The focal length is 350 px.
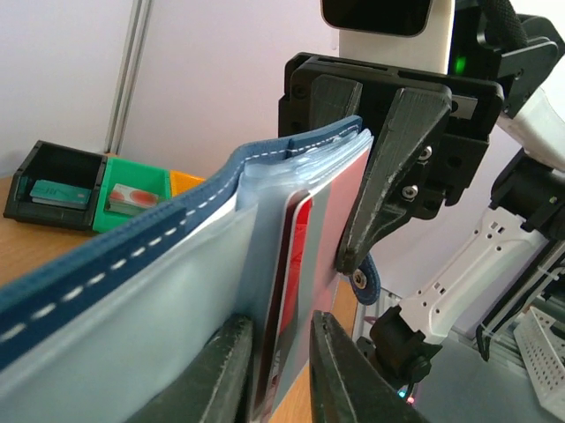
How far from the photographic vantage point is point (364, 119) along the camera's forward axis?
157 mm

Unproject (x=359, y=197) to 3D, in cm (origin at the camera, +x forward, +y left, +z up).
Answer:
(11.8, -2.7, 0.4)

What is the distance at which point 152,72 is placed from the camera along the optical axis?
0.81 m

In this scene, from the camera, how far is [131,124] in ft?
2.86

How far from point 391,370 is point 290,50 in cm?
61.5

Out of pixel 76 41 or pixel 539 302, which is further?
pixel 539 302

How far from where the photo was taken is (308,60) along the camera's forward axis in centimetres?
16.8

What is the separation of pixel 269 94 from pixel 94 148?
1.532ft

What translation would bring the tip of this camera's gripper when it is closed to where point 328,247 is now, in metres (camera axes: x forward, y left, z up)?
(0.006, -0.014, 0.023)

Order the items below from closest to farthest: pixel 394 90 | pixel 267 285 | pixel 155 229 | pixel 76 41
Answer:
pixel 155 229 → pixel 267 285 → pixel 394 90 → pixel 76 41

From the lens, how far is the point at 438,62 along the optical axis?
0.498 feet

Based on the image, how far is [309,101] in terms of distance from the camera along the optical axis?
0.547ft

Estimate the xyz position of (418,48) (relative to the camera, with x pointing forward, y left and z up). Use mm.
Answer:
(150, -60, 70)

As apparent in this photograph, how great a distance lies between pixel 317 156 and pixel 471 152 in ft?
0.34

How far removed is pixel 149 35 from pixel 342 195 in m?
0.85

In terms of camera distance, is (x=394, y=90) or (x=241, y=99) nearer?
(x=394, y=90)

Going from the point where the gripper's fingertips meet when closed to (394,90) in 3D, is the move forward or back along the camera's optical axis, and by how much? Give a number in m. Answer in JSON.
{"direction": "forward", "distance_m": 0.050}

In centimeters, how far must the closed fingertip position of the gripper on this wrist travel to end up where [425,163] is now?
9.6

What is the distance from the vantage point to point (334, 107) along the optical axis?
0.472 feet

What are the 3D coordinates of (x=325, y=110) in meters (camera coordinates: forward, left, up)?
(0.144, -0.019, 0.041)

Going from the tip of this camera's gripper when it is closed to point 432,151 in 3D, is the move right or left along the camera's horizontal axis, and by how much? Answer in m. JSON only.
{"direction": "right", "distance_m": 0.063}

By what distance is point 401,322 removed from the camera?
19.17 inches

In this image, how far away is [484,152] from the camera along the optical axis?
6.04 inches

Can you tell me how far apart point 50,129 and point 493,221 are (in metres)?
0.82

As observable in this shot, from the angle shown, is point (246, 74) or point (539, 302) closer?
point (246, 74)

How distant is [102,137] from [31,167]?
31.2 cm

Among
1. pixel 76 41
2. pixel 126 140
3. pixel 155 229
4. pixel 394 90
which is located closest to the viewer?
pixel 155 229
